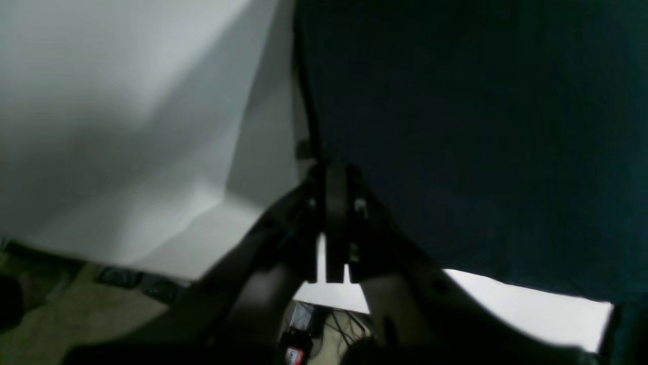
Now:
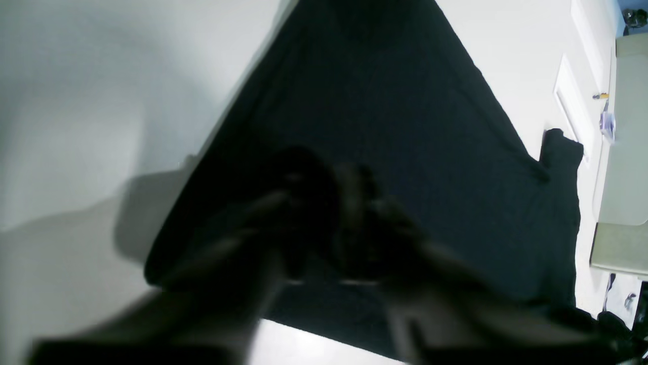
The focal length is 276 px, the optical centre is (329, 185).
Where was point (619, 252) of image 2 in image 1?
out of view
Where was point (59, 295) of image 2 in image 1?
[242, 15]
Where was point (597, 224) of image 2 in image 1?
out of view
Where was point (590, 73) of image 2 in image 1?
out of view
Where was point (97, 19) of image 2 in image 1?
out of view
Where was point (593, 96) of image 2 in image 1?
out of view
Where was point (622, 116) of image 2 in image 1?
out of view
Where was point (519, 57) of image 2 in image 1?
out of view
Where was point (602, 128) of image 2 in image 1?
out of view
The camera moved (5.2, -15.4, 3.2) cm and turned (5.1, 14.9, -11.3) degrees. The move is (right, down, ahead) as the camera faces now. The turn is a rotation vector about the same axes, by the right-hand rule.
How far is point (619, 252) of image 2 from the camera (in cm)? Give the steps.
Match in image 1: out of view, so can't triangulate
Depth by eye ≈ 57.4 cm
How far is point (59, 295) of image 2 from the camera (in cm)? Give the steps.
Match in image 1: (242, 15)
Lens distortion: small
Corrected for the turn = (242, 15) rotated by (-5.1, -14.9, 11.3) degrees = (199, 10)
Shift in y = 10 - 295 = -285 px
Pixels from centre = 10 - 185 = -175 px
Depth = (focal length × move down - pixels from centre × move ahead) / shift = (276 × (-15.4) - (-175) × 3.2) / (-285) = (-4250.4 - (-560)) / (-285) = -3690.4 / (-285) = 12.9 cm
